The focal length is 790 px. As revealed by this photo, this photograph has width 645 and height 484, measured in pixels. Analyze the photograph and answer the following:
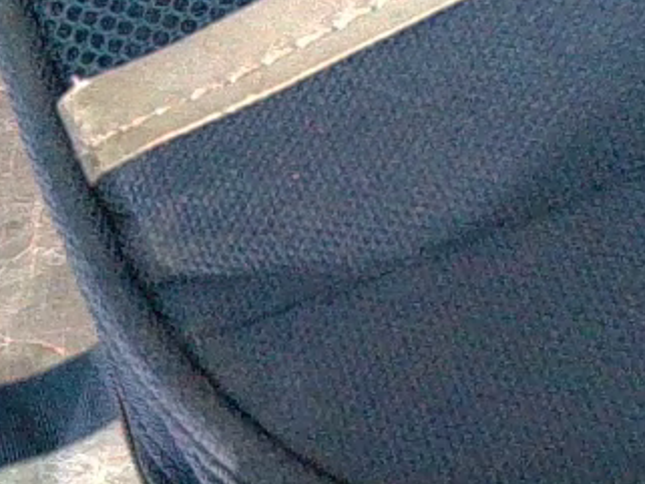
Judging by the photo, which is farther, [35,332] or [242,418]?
[35,332]

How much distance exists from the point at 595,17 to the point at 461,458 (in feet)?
0.159

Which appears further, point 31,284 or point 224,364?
point 31,284

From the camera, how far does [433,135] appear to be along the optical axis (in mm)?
85

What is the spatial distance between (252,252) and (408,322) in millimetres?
19

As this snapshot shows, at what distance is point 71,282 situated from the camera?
24.4cm

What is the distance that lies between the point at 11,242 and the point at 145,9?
186mm

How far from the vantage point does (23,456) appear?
0.768ft

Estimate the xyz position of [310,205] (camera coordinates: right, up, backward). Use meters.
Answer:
(-0.001, 0.004, -0.086)

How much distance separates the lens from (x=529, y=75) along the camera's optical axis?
0.274ft

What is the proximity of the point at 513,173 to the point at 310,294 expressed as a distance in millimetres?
25

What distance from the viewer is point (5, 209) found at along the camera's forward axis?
264 millimetres

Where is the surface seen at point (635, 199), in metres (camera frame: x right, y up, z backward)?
(0.033, 0.004, -0.081)

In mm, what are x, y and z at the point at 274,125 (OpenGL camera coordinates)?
(-5, 13, -89)

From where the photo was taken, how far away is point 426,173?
3.32 inches

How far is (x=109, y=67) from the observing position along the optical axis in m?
0.094

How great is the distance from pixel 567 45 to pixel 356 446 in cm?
4.8

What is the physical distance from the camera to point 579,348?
0.078 m

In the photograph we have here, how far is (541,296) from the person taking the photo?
0.262 ft

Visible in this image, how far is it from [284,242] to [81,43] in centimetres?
3.5

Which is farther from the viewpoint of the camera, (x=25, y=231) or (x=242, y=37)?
(x=25, y=231)
